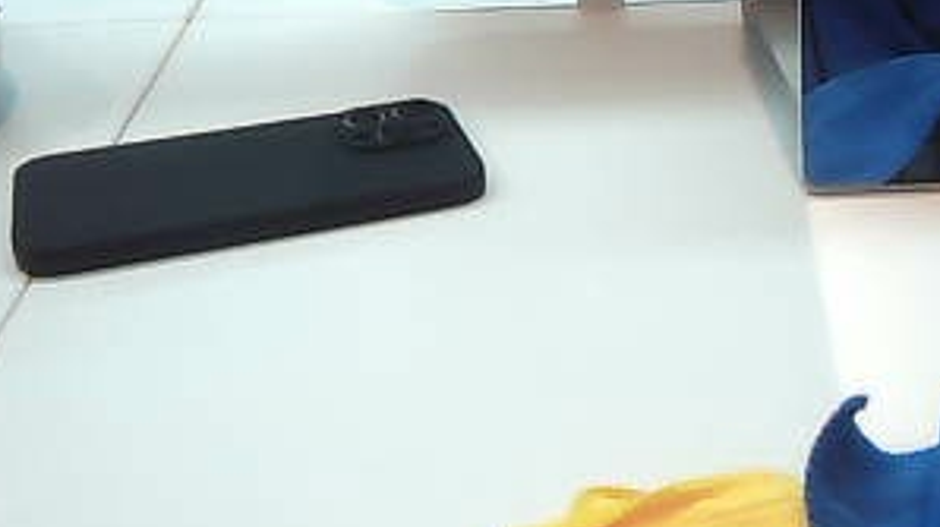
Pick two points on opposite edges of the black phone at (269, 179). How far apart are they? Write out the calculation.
Physical size ≈ 16.2 cm
Edge pixels: (12, 222), (473, 145)
Apparent size = √((473 - 12)² + (222 - 145)²) = 467 px
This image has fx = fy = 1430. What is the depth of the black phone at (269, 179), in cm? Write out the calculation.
Distance from the camera = focal length · physical size / apparent size = 1430 · 16.2 / 467 = 49.6 cm
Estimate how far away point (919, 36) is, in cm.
51.6
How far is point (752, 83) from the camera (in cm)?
61.6
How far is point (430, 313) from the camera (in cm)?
45.4
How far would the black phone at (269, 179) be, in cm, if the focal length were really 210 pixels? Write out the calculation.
Distance from the camera = focal length · physical size / apparent size = 210 · 16.2 / 467 = 7.3 cm
